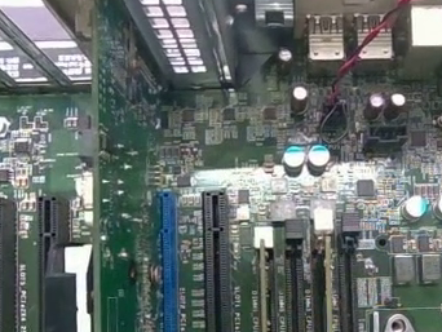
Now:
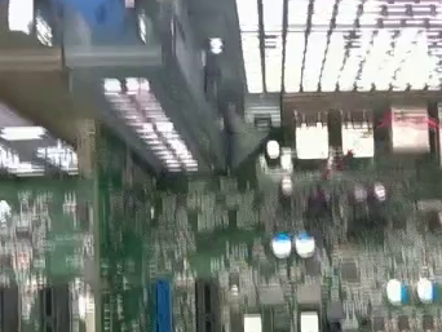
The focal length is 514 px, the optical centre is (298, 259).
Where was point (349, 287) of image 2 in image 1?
[366, 205]
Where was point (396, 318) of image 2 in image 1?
[415, 238]
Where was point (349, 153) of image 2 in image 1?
[365, 56]
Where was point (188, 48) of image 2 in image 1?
out of view
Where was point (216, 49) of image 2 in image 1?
out of view
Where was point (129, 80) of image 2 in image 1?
out of view
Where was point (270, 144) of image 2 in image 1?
[282, 52]
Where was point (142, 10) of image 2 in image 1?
out of view
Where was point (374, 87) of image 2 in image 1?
out of view
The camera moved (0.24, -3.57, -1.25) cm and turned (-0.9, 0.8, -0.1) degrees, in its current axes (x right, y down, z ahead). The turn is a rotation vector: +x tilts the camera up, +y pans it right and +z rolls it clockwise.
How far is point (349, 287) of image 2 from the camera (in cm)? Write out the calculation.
Same point in image 1: (366, 205)
Lens distortion: small
Without the rotation = (366, 205) rotated by (0.9, -0.8, 0.1) degrees = (359, 197)
Shift in y = 197 − 287 = -90 px
Pixels from centre = 197 − 259 = -62 px
Depth = (focal length × move down − pixels from centre × move ahead) / shift = (514 × (-3.57) − (-62) × (-1.25)) / (-90) = (-1834.98 − 77.5) / (-90) = -1912.48 / (-90) = 21.2 cm
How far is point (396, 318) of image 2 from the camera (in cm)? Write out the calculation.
Same point in image 1: (415, 238)
Lens distortion: small
Without the rotation = (415, 238) rotated by (0.9, -0.8, 0.1) degrees = (408, 230)
Shift in y = 230 − 318 = -88 px
Pixels from centre = 230 − 259 = -29 px
Depth = (focal length × move down − pixels from centre × move ahead) / shift = (514 × (-3.57) − (-29) × (-1.25)) / (-88) = (-1834.98 − 36.25) / (-88) = -1871.23 / (-88) = 21.3 cm
